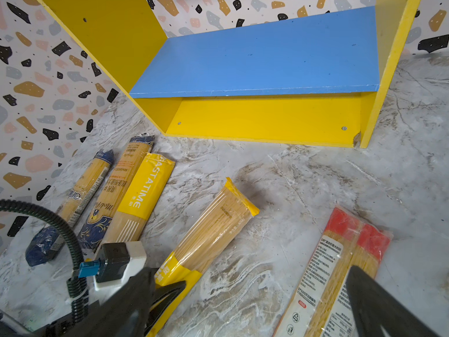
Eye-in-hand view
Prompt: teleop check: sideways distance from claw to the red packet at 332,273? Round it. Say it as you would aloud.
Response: Right twelve centimetres

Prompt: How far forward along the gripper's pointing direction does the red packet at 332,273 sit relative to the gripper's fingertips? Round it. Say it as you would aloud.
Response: Twelve centimetres

